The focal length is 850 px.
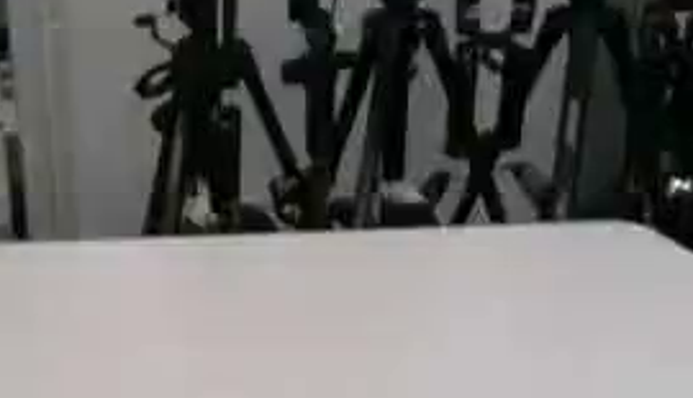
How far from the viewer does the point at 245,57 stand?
1.088m

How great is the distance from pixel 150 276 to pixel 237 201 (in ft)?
1.703

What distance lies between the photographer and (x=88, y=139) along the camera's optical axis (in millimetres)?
1472

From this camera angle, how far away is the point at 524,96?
137.7cm

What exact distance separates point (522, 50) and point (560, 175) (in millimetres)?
219

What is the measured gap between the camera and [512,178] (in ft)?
4.757

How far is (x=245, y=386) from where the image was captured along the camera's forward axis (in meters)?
0.407

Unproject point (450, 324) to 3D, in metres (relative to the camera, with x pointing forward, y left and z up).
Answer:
(0.487, -0.056, -0.070)

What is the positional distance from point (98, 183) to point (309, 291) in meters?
1.061

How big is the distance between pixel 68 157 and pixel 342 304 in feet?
3.470

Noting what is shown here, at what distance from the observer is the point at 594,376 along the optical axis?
1.428 feet

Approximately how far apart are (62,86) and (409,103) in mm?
575

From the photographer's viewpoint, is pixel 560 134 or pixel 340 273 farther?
pixel 560 134

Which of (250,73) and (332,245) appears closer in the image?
(332,245)

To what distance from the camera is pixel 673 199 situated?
1.169 m

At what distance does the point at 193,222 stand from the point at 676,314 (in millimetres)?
685

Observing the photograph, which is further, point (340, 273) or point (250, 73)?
point (250, 73)

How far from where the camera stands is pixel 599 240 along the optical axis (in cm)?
63.2

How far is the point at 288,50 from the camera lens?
4.984 feet

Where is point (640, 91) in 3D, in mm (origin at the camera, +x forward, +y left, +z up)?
(1245, -375, 135)

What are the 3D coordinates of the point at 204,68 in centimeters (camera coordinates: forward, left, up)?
(106.5, 17.8, 16.1)
